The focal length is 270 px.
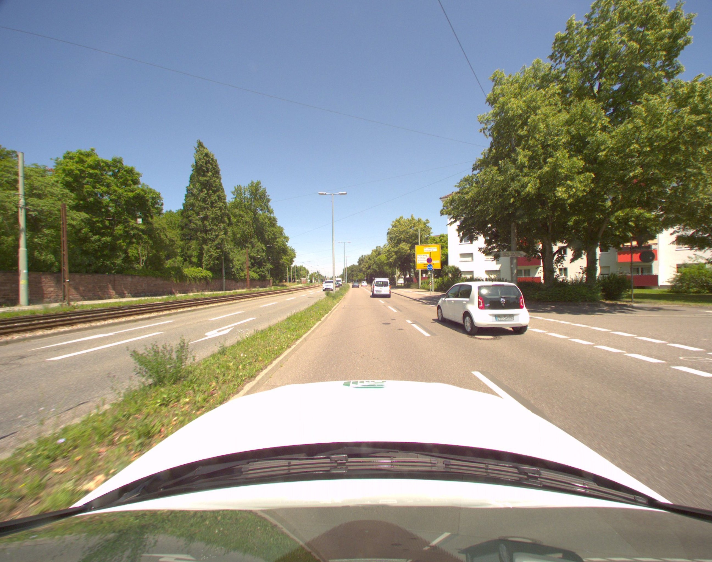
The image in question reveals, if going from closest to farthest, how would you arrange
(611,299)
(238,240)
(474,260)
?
1. (611,299)
2. (474,260)
3. (238,240)

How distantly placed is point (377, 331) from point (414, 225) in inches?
1636

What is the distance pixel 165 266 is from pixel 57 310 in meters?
19.6

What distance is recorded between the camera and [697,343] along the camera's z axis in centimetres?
607

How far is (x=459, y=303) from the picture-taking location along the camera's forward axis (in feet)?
26.3

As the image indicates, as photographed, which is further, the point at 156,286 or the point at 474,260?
the point at 474,260

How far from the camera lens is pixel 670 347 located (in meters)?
5.78

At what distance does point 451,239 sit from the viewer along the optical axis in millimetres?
41164

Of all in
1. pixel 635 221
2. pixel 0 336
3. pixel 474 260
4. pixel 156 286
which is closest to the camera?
pixel 0 336

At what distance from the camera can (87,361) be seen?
17.1ft

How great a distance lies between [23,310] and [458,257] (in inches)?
1675

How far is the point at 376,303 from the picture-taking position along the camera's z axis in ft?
57.4

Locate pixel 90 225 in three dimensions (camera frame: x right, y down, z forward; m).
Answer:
(-23.60, -4.66, 23.27)

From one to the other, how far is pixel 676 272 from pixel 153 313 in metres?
46.7

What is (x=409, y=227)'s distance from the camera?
50.8m

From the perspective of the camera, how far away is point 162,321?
1117 cm

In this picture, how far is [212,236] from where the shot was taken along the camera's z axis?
40.3 metres

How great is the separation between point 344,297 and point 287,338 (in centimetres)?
1813

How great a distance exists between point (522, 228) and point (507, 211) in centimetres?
571

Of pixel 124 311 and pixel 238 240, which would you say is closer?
pixel 124 311

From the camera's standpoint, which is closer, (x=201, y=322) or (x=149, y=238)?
(x=201, y=322)

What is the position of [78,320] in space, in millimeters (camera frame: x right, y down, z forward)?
(-12842, 1828, 12124)

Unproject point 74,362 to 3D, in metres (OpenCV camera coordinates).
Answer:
(-5.66, 1.61, 5.27)
